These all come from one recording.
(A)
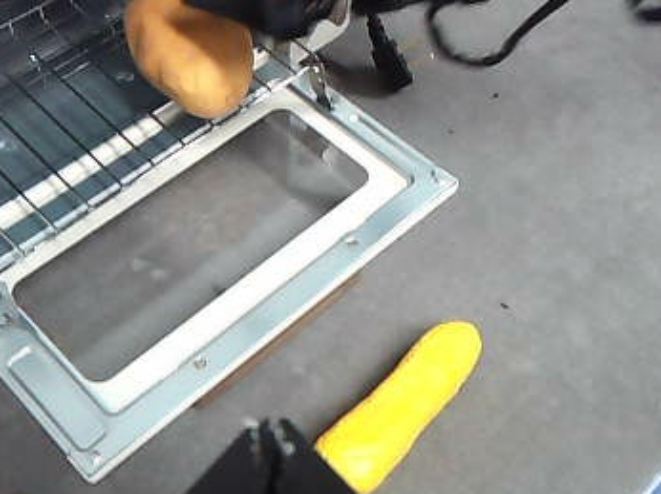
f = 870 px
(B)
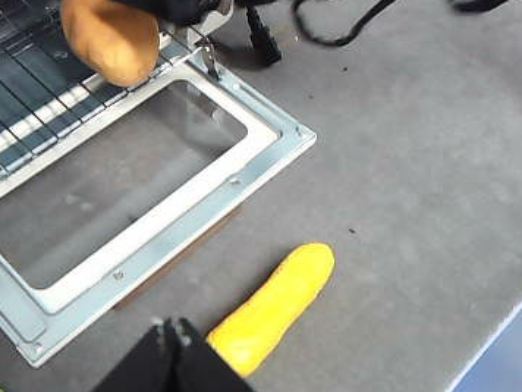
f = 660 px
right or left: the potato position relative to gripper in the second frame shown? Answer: left
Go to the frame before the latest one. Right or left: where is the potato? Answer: left
